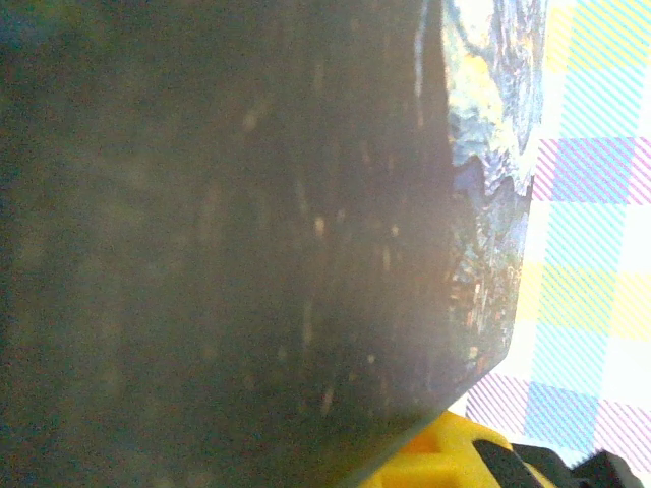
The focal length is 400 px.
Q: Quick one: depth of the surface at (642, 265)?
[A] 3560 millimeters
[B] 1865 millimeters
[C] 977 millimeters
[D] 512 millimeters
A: [D]
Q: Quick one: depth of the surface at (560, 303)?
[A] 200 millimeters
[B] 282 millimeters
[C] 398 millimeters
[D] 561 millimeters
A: [D]
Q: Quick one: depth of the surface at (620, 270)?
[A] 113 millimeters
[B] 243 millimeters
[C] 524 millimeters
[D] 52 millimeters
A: [C]
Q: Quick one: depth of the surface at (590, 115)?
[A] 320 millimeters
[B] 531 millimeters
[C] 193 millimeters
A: [B]
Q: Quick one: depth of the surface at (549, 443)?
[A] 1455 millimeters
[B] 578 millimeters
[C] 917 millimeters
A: [B]
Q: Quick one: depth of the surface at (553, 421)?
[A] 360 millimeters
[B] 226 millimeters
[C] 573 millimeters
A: [C]
